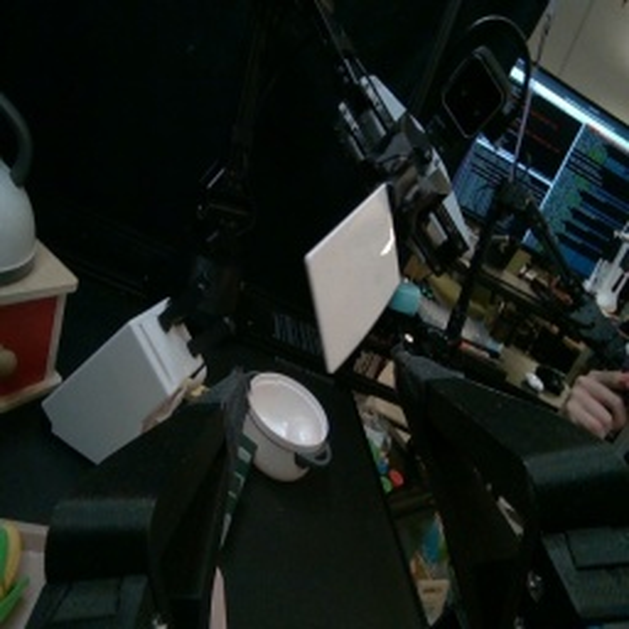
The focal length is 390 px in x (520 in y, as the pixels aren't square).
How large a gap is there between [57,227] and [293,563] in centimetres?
58.4

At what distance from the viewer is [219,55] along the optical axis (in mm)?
662

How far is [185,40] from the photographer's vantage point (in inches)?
25.39

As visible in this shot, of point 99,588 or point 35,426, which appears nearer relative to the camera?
point 99,588

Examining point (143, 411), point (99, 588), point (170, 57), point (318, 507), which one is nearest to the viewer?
point (99, 588)

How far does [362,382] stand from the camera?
2.603 ft

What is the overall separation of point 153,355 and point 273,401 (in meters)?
0.215

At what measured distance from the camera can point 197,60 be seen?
0.658 meters

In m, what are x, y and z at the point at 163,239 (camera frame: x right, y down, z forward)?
(-0.294, -0.114, 0.743)

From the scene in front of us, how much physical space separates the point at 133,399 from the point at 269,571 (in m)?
0.188

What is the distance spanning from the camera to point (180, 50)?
25.53 inches

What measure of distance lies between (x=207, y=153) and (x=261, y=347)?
287 millimetres

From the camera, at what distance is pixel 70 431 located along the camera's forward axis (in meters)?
0.379

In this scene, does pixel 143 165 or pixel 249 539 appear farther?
pixel 143 165

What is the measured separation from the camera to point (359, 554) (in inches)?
18.43

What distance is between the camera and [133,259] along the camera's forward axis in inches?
27.70

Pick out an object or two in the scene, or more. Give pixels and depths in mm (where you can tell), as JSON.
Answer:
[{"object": "small white bowl", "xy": [286, 426]}, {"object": "cleaver", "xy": [357, 278]}, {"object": "monitor", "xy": [561, 160]}, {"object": "white box", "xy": [124, 382], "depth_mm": 358}]

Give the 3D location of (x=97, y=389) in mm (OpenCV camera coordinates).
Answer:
(-208, 51, 364)
